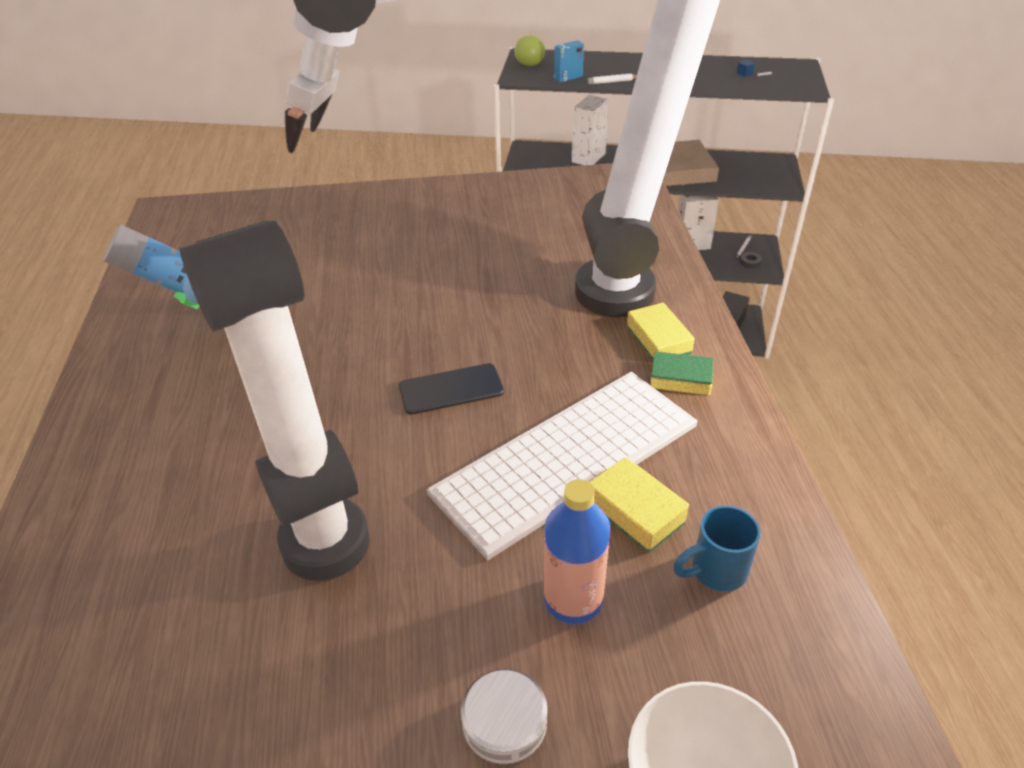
Prompt: Which one is deeper in the image, the keyboard at (555, 457) or the sponge at (659, 330)?
Response: sponge

Prompt: Which one is deeper in the image, the point at (762, 157) or the can at (504, 716)?
Response: point at (762, 157)

Prompt: Which one is deeper in the image, the point at (429, 408) or the bottle at (575, 555)?
Response: point at (429, 408)

Prompt: Which one is deeper in the image, the point at (262, 54) or the point at (997, 563)?
Response: point at (262, 54)

Prompt: Which one is deeper in the image, the point at (395, 170) or the point at (369, 302)?
Response: point at (395, 170)

Prompt: What distance separates the point at (692, 426) from the camera? Report lengths in m. Number only.
Response: 1.13

Prompt: How far does the bottle at (575, 555) sit from the sponge at (659, 330)? Report lengths in m. Number only.
Response: 0.51

Prompt: How far is it from the can at (504, 716) over to the point at (369, 302)? Report lengths in m. Number only.
Response: 0.76

